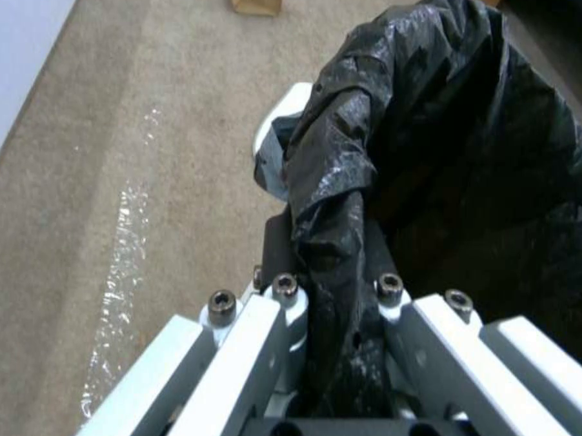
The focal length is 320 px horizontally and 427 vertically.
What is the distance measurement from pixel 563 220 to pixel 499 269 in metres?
0.038

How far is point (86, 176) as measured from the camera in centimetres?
52.2

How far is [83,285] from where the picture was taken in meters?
0.445

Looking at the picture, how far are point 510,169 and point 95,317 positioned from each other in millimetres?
483

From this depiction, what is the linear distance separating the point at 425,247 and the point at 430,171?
41 mm

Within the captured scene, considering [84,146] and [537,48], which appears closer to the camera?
[84,146]

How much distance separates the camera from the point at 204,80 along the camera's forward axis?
0.705m

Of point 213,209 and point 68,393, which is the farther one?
point 213,209

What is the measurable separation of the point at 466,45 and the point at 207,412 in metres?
0.162

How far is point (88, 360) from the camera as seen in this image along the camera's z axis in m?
0.406

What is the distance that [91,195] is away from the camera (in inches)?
20.06

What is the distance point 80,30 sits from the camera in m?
0.669

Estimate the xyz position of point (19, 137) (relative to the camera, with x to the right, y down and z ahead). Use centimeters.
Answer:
(-45.5, -10.1, 52.0)

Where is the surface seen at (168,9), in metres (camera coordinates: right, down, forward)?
(-0.310, -0.395, 0.785)

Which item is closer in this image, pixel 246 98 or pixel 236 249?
pixel 236 249

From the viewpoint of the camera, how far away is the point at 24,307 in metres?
0.413

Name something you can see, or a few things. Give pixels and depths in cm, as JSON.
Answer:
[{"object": "bag liner", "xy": [470, 149], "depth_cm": 18.1}]

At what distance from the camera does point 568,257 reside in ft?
0.583
